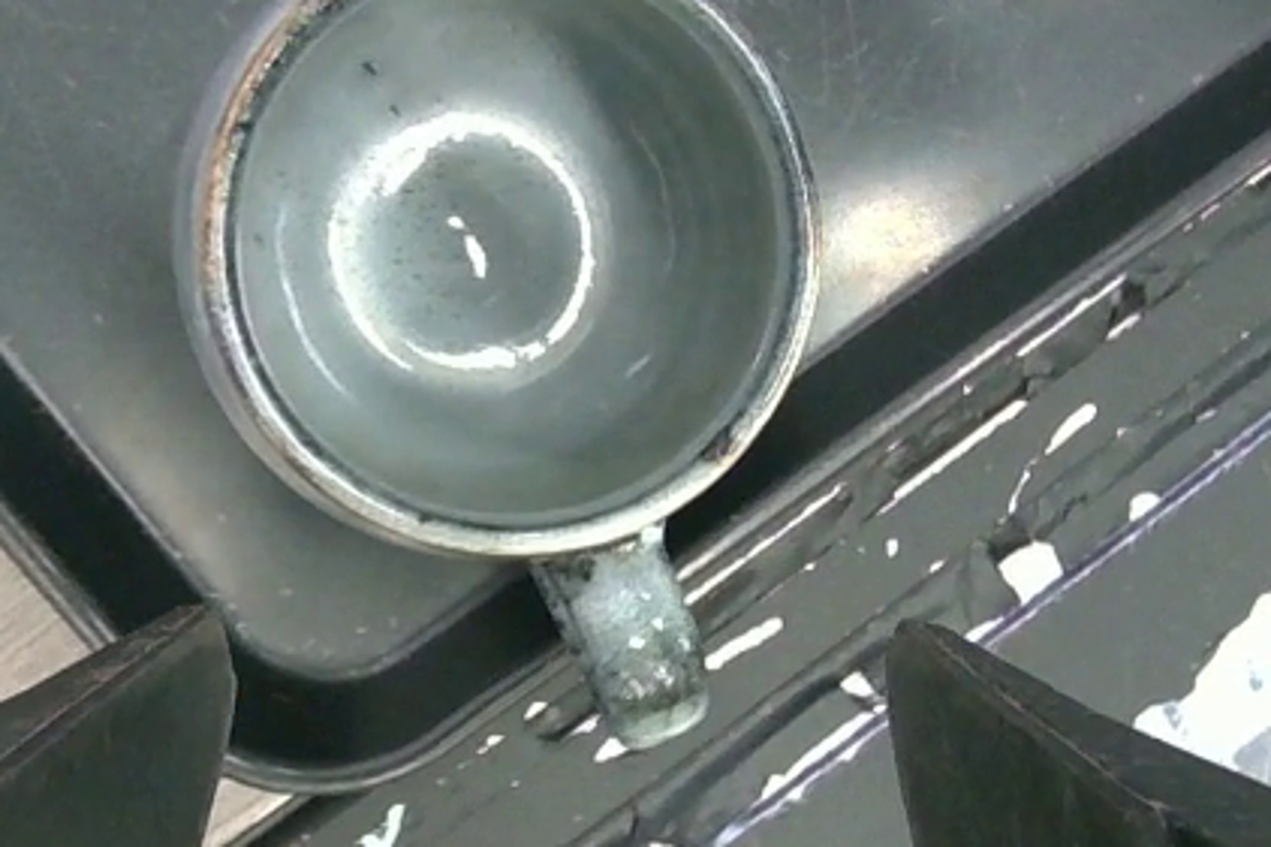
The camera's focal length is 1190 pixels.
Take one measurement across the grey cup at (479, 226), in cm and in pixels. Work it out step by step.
True span ≈ 8.1 cm
Edge pixels: (247, 46), (752, 437)
Apparent span = √((752 - 247)² + (437 - 46)²) = 639 px
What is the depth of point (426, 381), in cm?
22.8
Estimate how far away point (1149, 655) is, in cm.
27.7
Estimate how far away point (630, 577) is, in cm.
17.1
